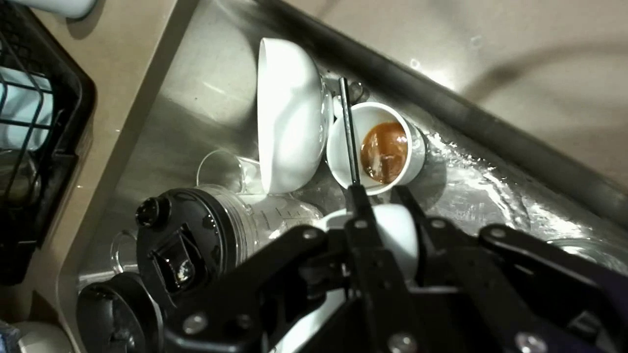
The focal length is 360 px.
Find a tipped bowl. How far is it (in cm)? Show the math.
Position in the image: (292, 117)
Edge pixels: (293, 43), (293, 190)
Apparent size = 190 − 43 = 147 px
Physical size ≈ 14.1 cm
Distance from the camera = focal length × physical size ÷ apparent size = 360 × 14.1 ÷ 147 = 34.5 cm
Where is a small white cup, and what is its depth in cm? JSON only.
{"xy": [382, 151], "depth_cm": 38.9}
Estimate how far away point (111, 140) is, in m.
0.35
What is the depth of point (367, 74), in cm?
41.3
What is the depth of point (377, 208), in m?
0.14
